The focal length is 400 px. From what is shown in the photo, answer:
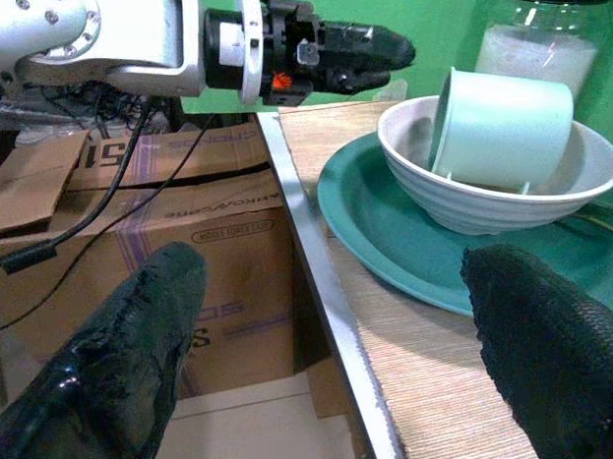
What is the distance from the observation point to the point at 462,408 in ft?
0.635

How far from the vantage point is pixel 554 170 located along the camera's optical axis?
25.6 cm

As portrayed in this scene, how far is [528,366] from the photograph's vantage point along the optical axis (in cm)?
7.4

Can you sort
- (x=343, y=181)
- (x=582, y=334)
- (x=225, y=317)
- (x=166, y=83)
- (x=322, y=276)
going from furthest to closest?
(x=225, y=317), (x=343, y=181), (x=322, y=276), (x=166, y=83), (x=582, y=334)

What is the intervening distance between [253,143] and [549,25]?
53.3 cm

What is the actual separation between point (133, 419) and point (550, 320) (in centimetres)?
7.2

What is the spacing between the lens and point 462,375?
20.6cm

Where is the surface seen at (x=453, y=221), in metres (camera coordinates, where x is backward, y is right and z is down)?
(-0.265, 0.097, -0.005)

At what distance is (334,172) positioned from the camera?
307 mm

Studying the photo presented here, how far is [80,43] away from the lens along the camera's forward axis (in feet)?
0.657

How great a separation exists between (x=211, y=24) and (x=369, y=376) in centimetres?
21.6

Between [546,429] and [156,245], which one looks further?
[156,245]

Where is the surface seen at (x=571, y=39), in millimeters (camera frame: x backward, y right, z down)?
(-362, 242, -174)

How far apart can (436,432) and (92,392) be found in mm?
172

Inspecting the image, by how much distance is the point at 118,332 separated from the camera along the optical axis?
0.063m

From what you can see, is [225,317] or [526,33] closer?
[526,33]

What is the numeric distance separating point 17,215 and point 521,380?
68.3cm

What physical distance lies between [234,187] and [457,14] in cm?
41.1

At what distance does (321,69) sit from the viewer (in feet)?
0.805

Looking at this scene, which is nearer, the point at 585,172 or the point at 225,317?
the point at 585,172

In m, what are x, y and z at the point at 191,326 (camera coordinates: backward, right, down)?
(-0.090, -0.026, 0.022)

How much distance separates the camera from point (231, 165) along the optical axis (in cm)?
73.7

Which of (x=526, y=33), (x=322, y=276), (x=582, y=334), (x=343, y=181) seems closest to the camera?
(x=582, y=334)
